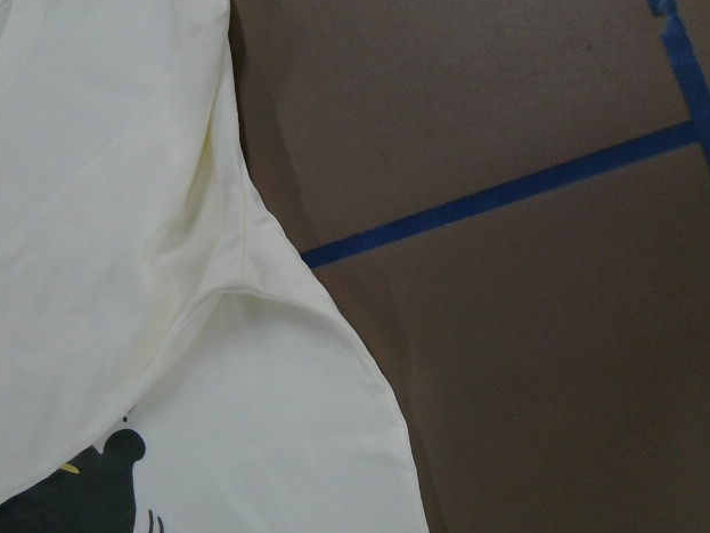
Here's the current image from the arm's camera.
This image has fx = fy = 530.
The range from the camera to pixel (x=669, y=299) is 0.23 m.
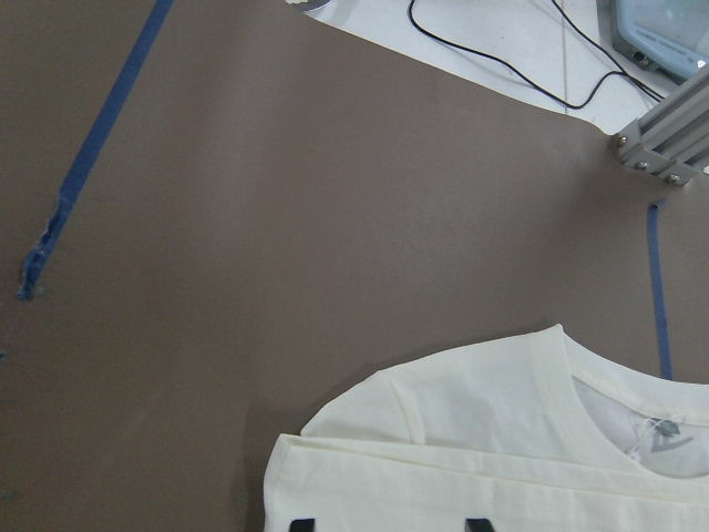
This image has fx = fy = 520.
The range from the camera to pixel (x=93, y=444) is 0.23 m.
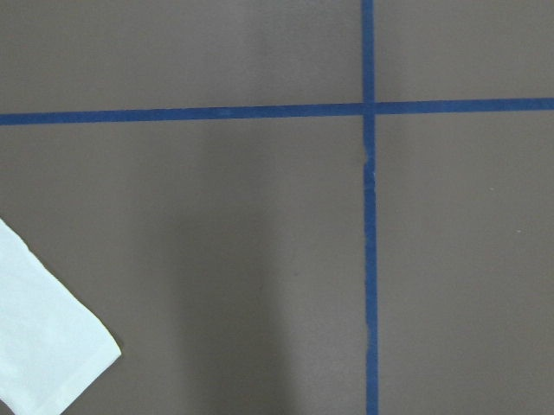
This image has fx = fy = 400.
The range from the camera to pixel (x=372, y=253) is 0.33 m.
